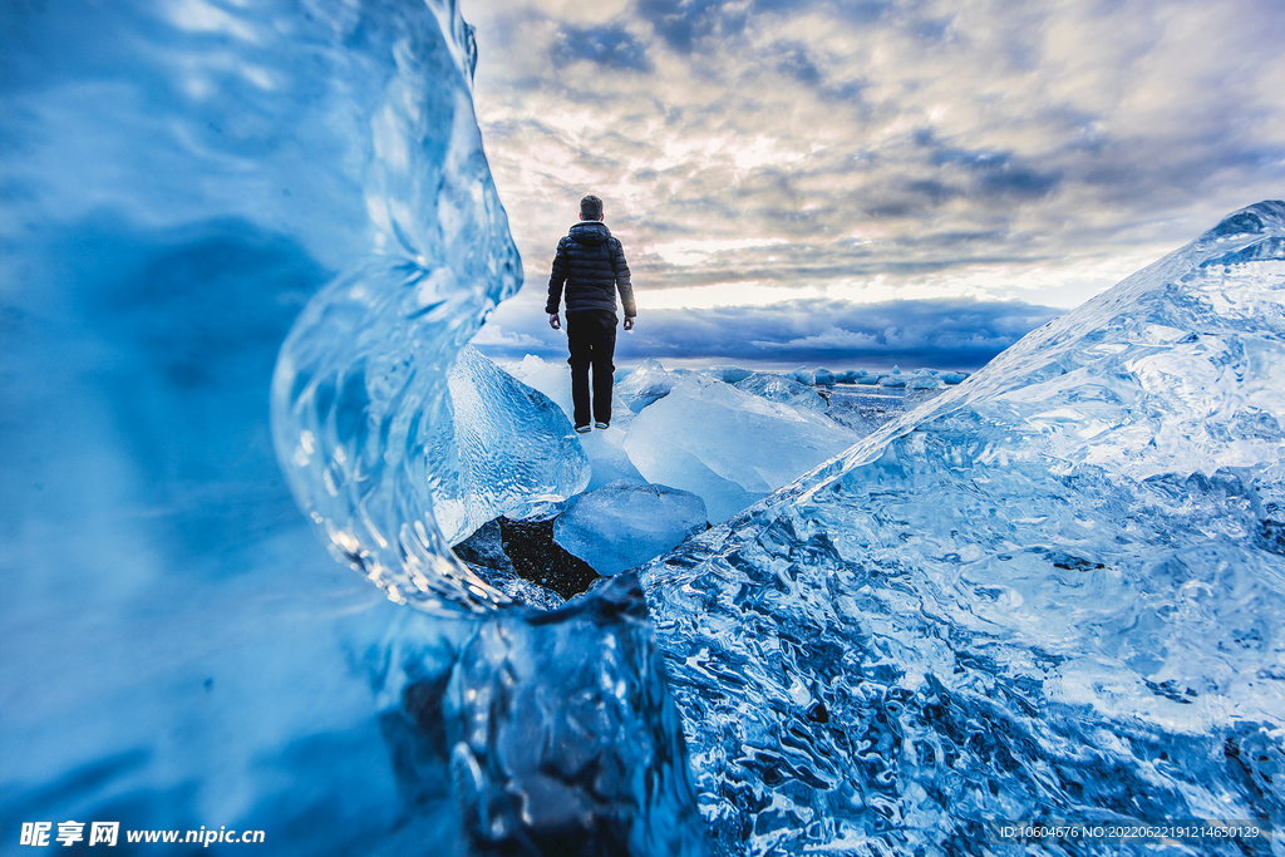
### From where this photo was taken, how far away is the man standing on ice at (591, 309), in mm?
4445 millimetres.

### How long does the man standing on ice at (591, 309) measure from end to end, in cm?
183.3 centimetres.

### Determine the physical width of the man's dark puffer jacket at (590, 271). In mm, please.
627 millimetres.

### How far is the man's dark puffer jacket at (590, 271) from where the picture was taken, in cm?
442.4 centimetres.

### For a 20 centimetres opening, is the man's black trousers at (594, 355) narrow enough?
No.

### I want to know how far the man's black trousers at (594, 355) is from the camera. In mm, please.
4579 millimetres.

